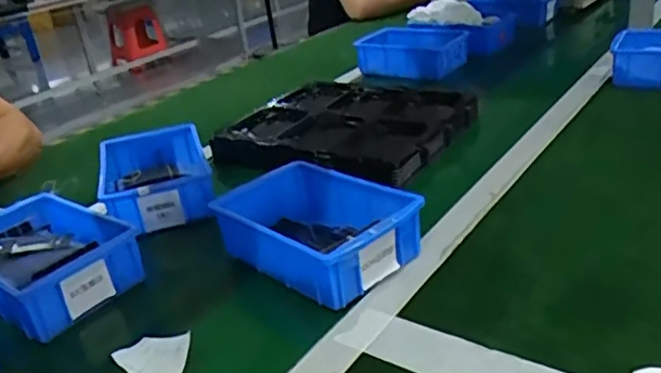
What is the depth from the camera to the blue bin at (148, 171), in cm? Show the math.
Opposite edges: (98, 178), (212, 179)
Actual size across the view ≈ 14.9 cm
Size in the image = sqrt((212 - 98)^2 + (179 - 178)^2) = 114 px
Focal length ≈ 610 px
Depth = focal length * actual size / size in the image = 610 * 14.9 / 114 = 79.7 cm
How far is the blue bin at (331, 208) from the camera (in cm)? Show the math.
Opposite edges: (210, 202), (412, 260)
Actual size across the view ≈ 21.4 cm
Size in the image = sqrt((412 - 210)^2 + (260 - 202)^2) = 210 px
Depth = focal length * actual size / size in the image = 610 * 21.4 / 210 = 62.2 cm
